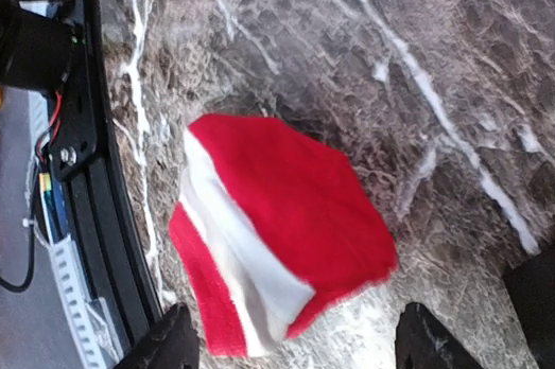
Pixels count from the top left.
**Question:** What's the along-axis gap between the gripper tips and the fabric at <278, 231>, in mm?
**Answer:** 21 millimeters.

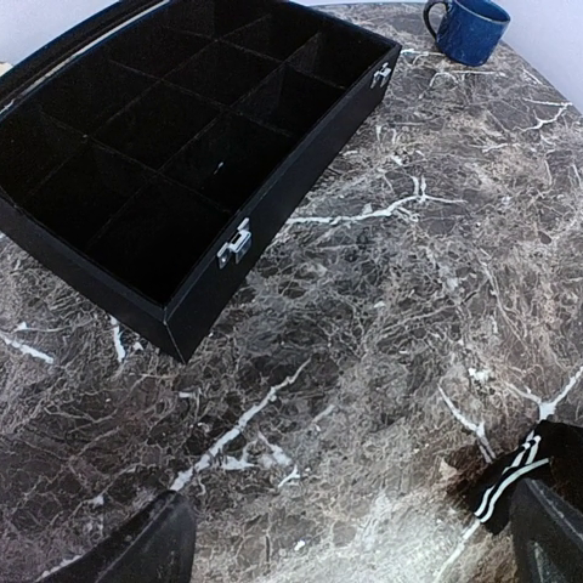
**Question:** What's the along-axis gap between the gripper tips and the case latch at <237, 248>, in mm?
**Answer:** 157 millimeters.

